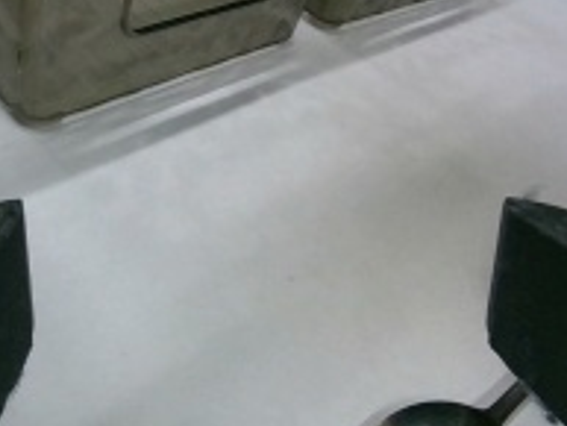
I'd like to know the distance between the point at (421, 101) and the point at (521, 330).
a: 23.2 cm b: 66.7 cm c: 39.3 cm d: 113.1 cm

a

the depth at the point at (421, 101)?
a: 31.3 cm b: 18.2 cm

a

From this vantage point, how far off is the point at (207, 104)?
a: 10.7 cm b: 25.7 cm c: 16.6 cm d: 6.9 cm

b

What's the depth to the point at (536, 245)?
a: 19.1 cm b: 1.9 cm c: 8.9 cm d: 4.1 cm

c

